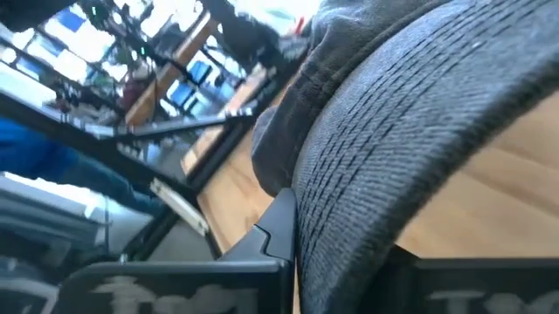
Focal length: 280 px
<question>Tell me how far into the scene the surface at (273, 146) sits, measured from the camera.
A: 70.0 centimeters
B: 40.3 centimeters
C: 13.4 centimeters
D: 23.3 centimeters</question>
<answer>C</answer>
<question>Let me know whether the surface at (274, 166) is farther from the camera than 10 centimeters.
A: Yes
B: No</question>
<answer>A</answer>
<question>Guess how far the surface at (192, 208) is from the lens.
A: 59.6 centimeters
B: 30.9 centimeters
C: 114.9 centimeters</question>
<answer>A</answer>
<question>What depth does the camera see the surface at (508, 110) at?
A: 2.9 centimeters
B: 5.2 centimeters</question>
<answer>B</answer>
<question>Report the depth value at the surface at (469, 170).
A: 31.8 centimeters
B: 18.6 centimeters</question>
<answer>A</answer>
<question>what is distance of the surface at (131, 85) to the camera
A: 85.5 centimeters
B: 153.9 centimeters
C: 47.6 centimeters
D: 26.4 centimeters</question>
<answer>B</answer>
